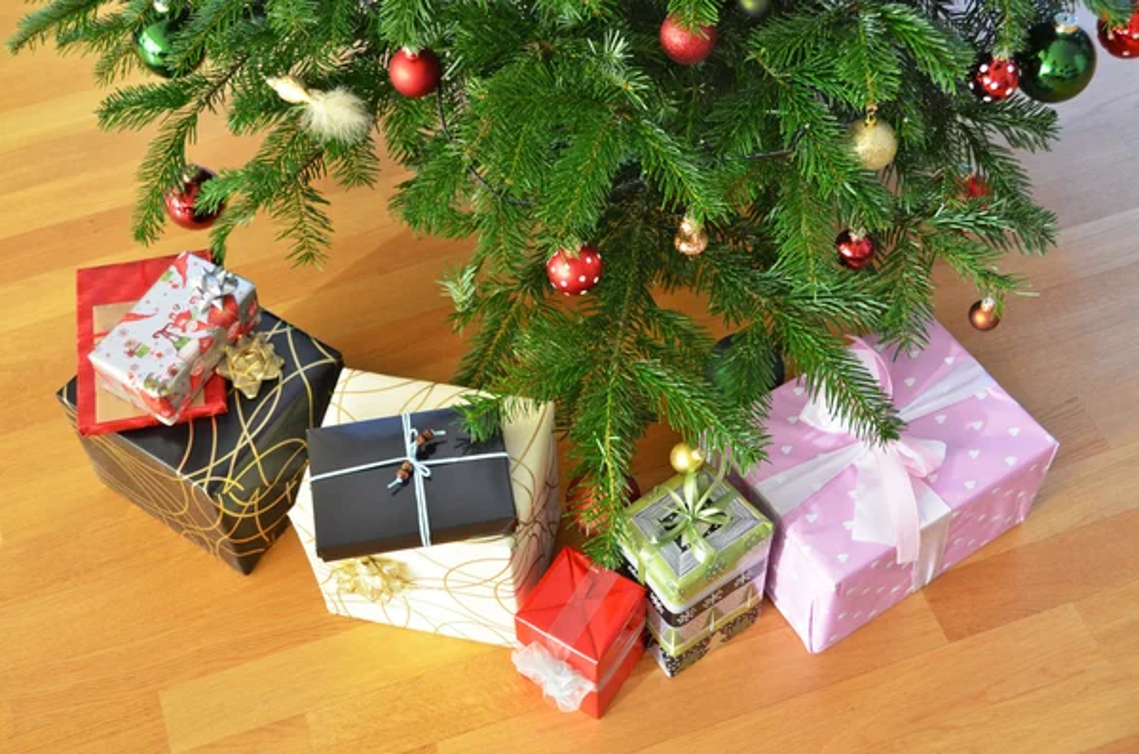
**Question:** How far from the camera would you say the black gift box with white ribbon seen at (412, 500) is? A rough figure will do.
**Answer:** 168 cm

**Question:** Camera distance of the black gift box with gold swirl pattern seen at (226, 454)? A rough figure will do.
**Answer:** 178 cm

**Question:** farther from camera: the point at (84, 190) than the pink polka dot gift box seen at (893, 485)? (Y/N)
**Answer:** Y

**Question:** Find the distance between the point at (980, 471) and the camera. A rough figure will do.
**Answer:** 177 cm

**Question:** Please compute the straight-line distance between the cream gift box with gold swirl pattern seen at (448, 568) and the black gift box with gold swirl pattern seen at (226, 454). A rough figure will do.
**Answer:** 26 cm

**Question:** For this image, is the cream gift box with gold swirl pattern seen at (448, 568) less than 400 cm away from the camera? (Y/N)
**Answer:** Y

